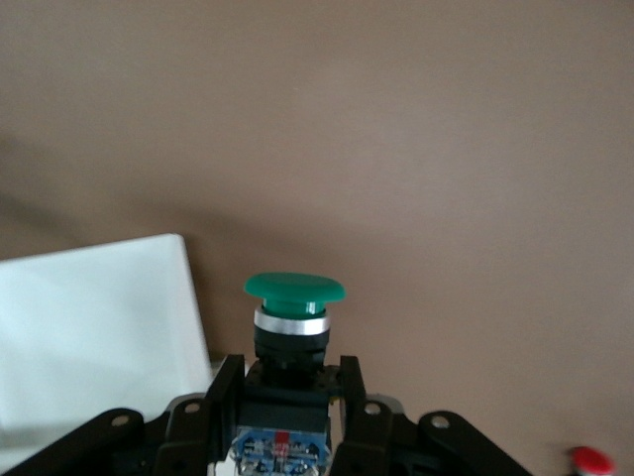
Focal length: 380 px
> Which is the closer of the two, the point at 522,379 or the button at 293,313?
The button at 293,313 is closest.
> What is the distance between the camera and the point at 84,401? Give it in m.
The depth is 0.468 metres.
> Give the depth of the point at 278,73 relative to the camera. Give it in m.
0.429 metres or so.
